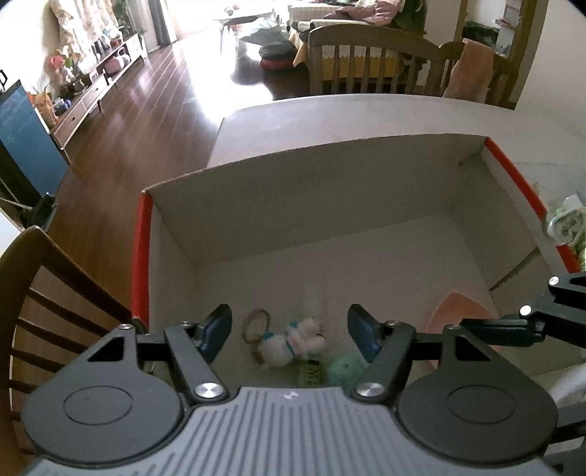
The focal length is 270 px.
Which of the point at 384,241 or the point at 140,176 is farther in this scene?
the point at 140,176

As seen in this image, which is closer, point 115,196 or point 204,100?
point 115,196

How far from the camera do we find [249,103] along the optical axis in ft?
6.04

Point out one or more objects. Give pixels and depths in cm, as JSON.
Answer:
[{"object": "plush keychain", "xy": [289, 342], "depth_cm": 17.9}, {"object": "box", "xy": [330, 183], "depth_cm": 20.4}]

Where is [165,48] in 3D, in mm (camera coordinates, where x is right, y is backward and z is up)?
(-1959, -3114, 3062)

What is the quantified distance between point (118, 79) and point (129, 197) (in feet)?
8.37

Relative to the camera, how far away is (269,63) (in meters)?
1.97

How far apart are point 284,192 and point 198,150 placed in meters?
1.59

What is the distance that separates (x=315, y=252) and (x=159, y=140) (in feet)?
6.11

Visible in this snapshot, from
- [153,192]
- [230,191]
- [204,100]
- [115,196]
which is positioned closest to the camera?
[153,192]

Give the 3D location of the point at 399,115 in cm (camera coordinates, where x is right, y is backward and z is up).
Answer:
(17.2, -38.2, 20.9)

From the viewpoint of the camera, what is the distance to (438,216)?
27.1 cm

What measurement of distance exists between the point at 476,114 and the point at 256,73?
2.27 meters

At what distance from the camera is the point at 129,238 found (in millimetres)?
1239

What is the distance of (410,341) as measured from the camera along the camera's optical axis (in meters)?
0.09

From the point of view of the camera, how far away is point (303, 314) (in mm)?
223

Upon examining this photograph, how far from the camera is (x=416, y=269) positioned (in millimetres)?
241

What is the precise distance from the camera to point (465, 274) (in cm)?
23.6
